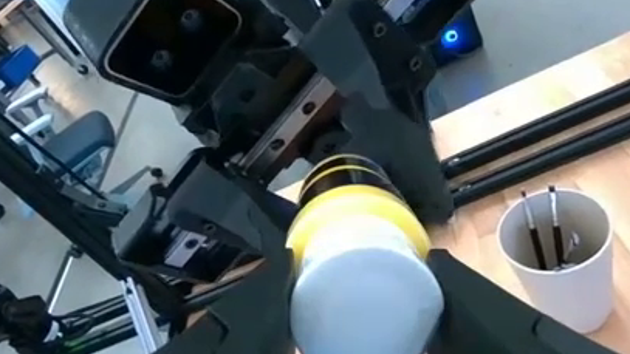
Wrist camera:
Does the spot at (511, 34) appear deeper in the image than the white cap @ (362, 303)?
Yes.
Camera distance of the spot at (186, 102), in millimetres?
About 198 mm.
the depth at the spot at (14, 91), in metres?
About 4.801 m.
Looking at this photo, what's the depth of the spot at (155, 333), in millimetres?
Approximately 670 mm.
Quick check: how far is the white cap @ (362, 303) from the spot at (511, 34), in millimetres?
About 2540 mm.
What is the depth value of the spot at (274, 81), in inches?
Somewhere near 8.0 in.
